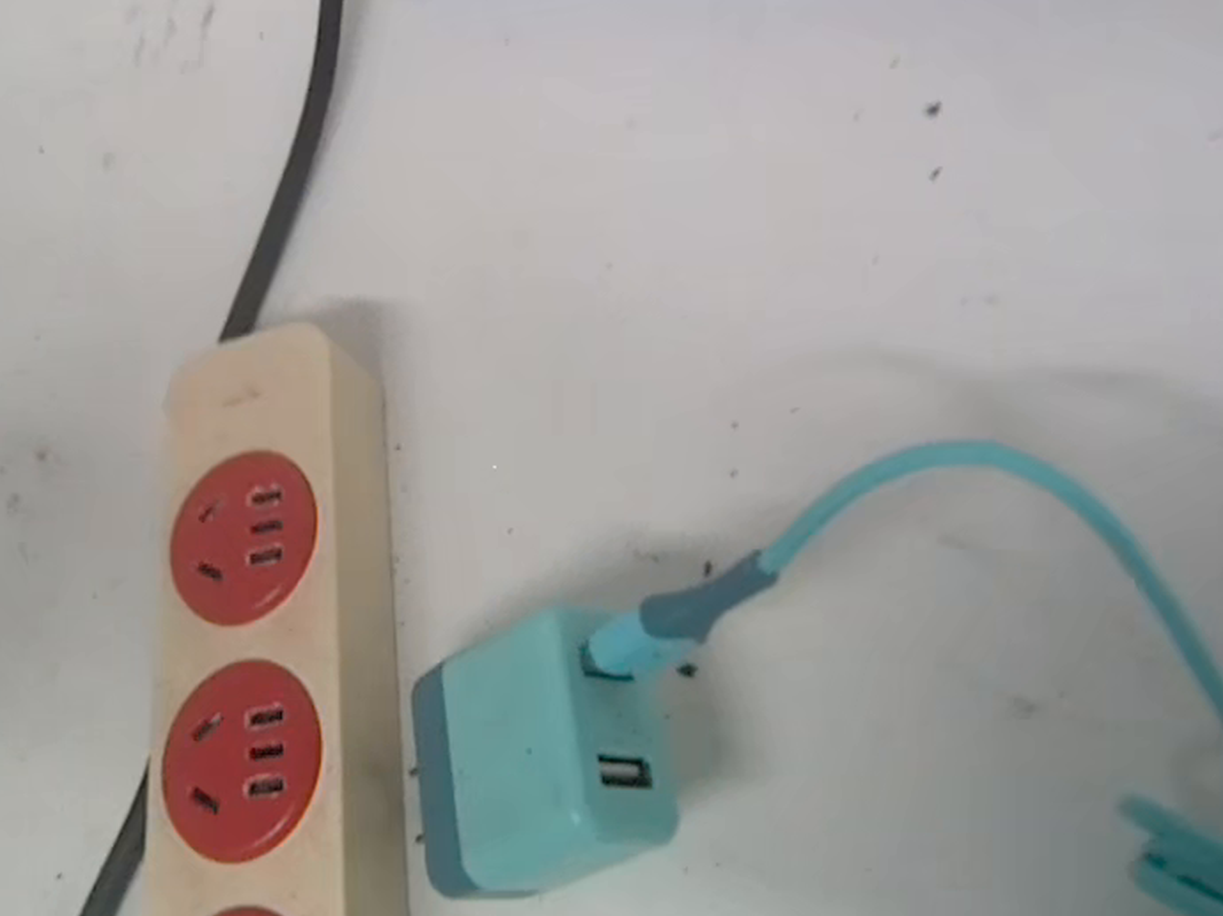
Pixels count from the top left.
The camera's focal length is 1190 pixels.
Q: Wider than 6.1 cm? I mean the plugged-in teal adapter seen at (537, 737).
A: no
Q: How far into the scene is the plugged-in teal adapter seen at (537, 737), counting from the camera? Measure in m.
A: The distance from the camera to the plugged-in teal adapter seen at (537, 737) is 0.218 m.
